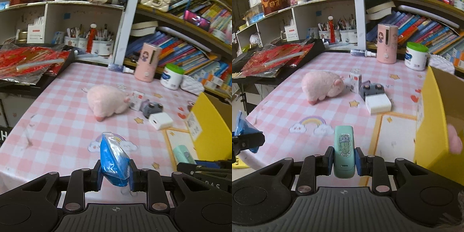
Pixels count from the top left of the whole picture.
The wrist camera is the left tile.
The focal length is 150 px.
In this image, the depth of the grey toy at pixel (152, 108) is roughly 405 millimeters.
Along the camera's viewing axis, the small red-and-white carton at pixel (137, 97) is 415 millimeters out.
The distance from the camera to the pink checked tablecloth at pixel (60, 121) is 341 millimeters.
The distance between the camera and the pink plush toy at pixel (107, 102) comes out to 346 millimeters.
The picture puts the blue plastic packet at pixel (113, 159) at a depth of 123 millimeters.
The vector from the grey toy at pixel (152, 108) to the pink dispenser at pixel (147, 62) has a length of 275 millimeters.
